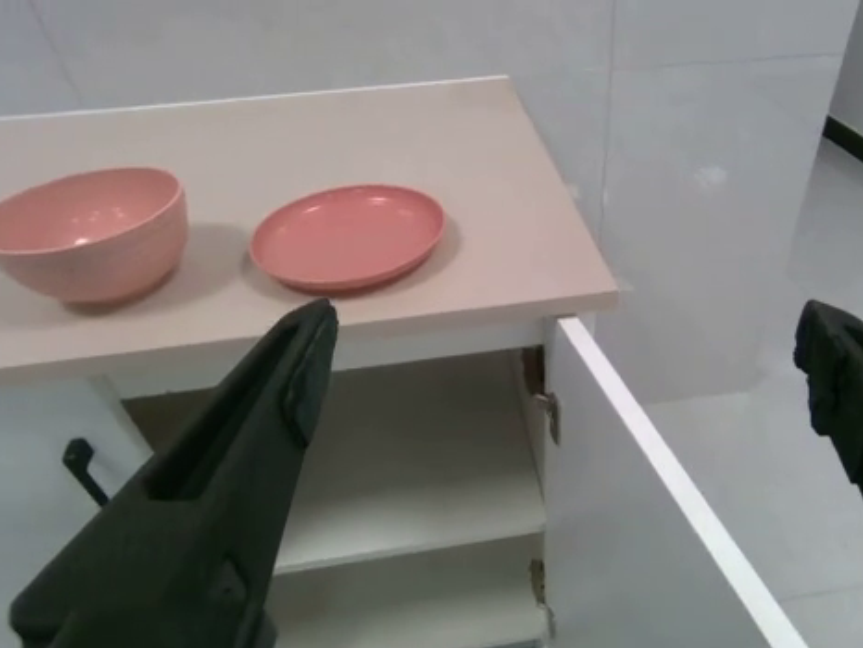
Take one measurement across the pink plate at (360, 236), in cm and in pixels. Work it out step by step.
Actual size ≈ 16.4 cm
Edge pixels: (250, 252), (443, 224)
Size in pixels = √((443 − 250)² + (252 − 224)²) = 195 px
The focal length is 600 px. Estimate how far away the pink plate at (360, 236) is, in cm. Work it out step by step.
Distance from the camera = focal length × actual size ÷ size in pixels = 600 × 16.4 ÷ 195 = 50.5 cm
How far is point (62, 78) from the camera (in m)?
0.829
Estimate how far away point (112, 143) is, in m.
0.750
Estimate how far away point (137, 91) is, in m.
0.853
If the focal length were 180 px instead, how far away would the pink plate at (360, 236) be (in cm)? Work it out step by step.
Distance from the camera = focal length × actual size ÷ size in pixels = 180 × 16.4 ÷ 195 = 15.1 cm
